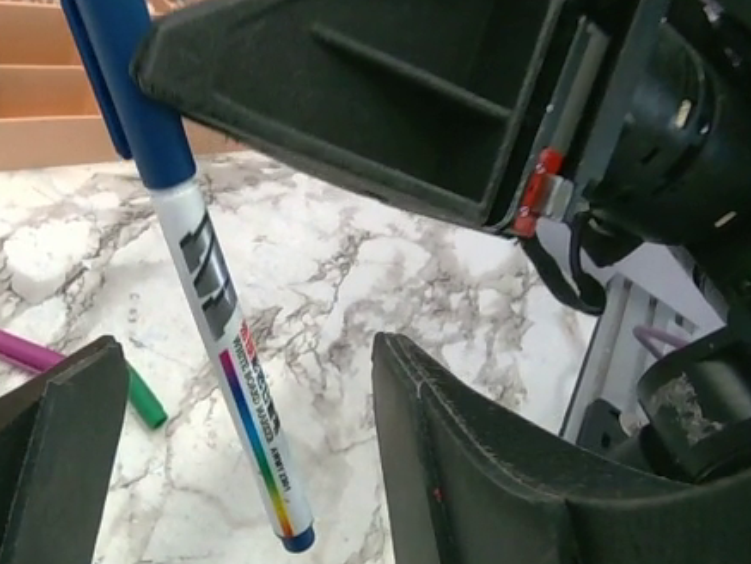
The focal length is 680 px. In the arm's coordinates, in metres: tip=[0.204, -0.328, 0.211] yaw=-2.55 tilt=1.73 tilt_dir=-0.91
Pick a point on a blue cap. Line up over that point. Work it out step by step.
Blue cap: pixel (103, 2)
Where the gripper would land: (246, 348)
Gap right in the picture ≈ -0.048 m
Gap up in the picture ≈ 0.013 m
Picture right, in the arm's axes = (cos(yaw), sin(yaw)) = (cos(-2.55), sin(-2.55)) = (-0.830, -0.558)
Picture up, in the arm's axes = (-sin(yaw), cos(yaw)) = (0.558, -0.830)
Move = gap right × picture right + gap up × picture up = -0.048 × (-0.830, -0.558) + 0.013 × (0.558, -0.830) = (0.047, 0.016) m
Goal = tip + move = (0.204, -0.328) + (0.047, 0.016) = (0.251, -0.312) m
Length of the move = √(0.047² + 0.016²) = 0.050 m
Lined up to begin with (within 0.02 m)? 0.050 ≥ 0.02, so no
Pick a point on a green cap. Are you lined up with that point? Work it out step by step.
Green cap: pixel (141, 398)
Where the gripper would land: (246, 348)
Gap right in the picture ≈ 0.005 m (measured parallel to the ground, though from here the point appears left of the landing spot)
Gap up in the picture ≈ 0.126 m (measured parallel to the ground, though from here the point appears below the landing spot)
Picture right, in the arm's axes = (cos(yaw), sin(yaw)) = (cos(-2.55), sin(-2.55)) = (-0.830, -0.558)
Picture up, in the arm's axes = (-sin(yaw), cos(yaw)) = (0.558, -0.830)
Move = gap right × picture right + gap up × picture up = 0.005 × (-0.830, -0.558) + 0.126 × (0.558, -0.830) = (0.066, -0.107) m
Goal = tip + move = (0.204, -0.328) + (0.066, -0.107) = (0.270, -0.435) m
Length of the move = √(0.066² + (-0.107)²) = 0.126 m
Lined up (within 0.02 m)? 0.126 ≥ 0.02, so no
